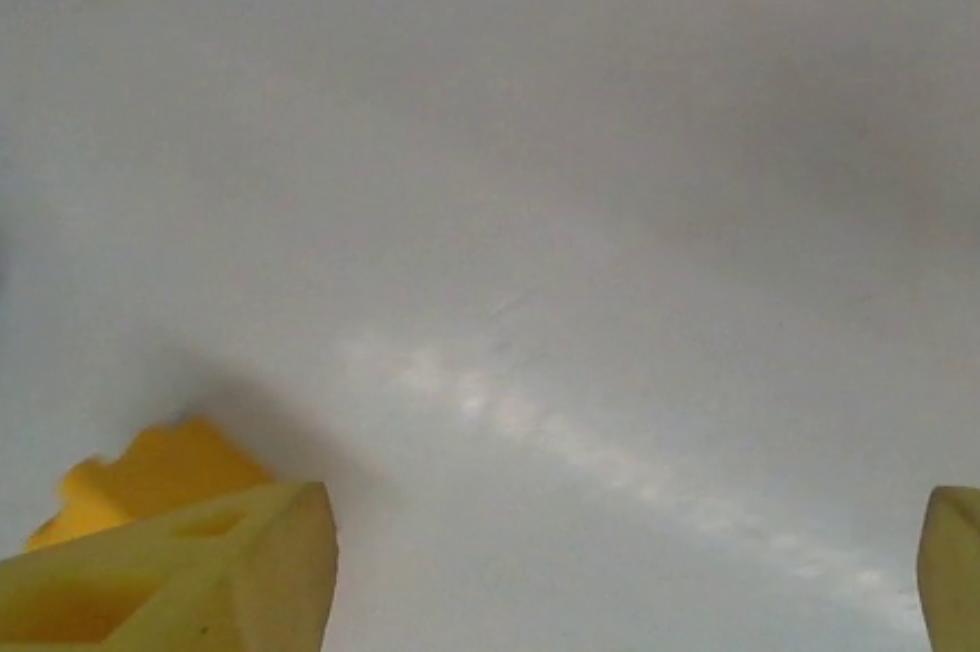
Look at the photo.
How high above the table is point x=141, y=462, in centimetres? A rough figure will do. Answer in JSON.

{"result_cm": 2}

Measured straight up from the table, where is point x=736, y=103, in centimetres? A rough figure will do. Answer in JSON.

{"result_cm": 0}

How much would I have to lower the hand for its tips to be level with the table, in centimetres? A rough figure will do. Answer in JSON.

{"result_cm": 6}

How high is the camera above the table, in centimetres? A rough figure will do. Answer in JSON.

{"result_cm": 15}

